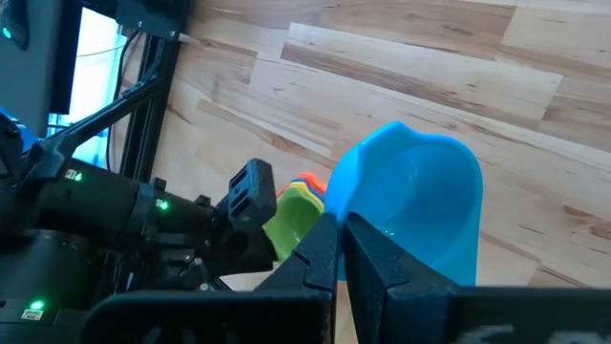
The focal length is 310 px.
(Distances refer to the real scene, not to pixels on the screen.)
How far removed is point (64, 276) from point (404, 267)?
0.195 meters

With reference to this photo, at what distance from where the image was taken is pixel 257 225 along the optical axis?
239 mm

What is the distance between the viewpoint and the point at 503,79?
0.827ft

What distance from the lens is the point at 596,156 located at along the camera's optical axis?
220 mm

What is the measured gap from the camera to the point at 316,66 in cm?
35.6

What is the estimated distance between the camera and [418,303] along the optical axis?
0.047 metres

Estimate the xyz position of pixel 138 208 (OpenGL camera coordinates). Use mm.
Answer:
(-129, -26, -230)

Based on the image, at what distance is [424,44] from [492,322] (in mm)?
298

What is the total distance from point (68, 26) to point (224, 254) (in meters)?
0.777

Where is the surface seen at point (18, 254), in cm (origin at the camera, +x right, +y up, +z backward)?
(-16.3, -4.5, -17.1)

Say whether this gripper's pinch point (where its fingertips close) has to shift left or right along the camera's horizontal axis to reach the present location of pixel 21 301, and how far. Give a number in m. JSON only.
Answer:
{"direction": "left", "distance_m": 0.158}

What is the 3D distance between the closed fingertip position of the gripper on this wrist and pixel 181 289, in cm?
16.1

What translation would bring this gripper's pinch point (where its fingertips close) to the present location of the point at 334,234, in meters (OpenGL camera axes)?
(-0.005, 0.002, 0.023)

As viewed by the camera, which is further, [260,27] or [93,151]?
[93,151]

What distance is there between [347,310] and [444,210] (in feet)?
0.779

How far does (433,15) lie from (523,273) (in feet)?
0.767

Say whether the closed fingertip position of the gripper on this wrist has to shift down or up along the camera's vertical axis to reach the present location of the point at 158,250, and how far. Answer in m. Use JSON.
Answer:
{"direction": "down", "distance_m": 0.040}

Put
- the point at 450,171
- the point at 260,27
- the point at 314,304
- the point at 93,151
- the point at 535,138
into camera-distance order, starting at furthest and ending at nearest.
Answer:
the point at 93,151 > the point at 260,27 > the point at 535,138 > the point at 450,171 > the point at 314,304

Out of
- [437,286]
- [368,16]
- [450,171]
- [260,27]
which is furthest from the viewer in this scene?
[260,27]

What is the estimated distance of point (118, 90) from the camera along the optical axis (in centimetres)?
62.3

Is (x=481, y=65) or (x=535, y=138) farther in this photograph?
(x=481, y=65)

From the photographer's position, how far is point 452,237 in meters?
0.135

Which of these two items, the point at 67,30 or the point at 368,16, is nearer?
the point at 368,16

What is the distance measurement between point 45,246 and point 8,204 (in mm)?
30

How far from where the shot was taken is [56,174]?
0.203m

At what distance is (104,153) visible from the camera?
2.151ft

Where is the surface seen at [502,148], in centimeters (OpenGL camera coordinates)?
(15.5, 2.0, -25.3)
